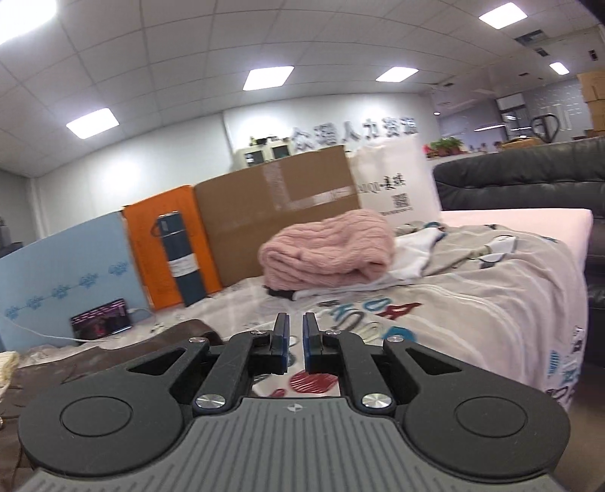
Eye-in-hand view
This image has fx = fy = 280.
- If the dark blue flask were shoved to the right across the picture, would it head toward the middle or the edge?
= the middle
- Which way should the camera turn, left or right, for the dark blue flask to leave the frame before whatever is at the centre of the current view does?
= right
